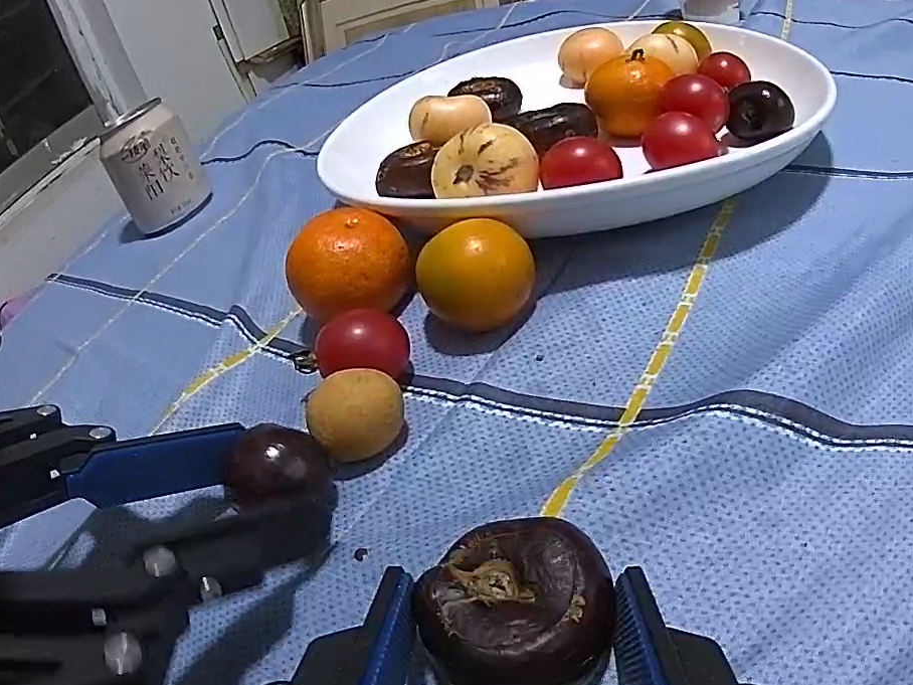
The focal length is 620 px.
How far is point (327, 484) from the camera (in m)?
0.157
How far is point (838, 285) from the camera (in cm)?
18.0
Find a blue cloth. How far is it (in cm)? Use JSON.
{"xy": [878, 466], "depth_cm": 13.8}
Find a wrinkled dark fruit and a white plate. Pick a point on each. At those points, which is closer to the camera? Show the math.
Wrinkled dark fruit: pixel (515, 612), depth ~ 11.2 cm
White plate: pixel (348, 162), depth ~ 28.2 cm
Depths: 11.2 < 28.2
Closer to the camera: wrinkled dark fruit
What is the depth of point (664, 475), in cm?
14.7
